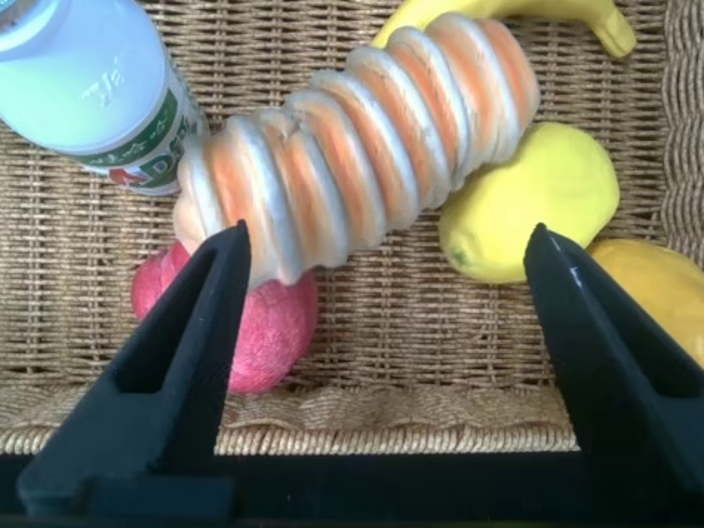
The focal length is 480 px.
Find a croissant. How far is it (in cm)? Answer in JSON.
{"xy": [326, 169], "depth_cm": 15.6}
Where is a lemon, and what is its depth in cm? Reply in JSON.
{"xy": [553, 187], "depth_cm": 19.3}
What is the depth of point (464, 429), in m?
0.187
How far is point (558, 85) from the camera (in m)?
0.252
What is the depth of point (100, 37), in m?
0.114
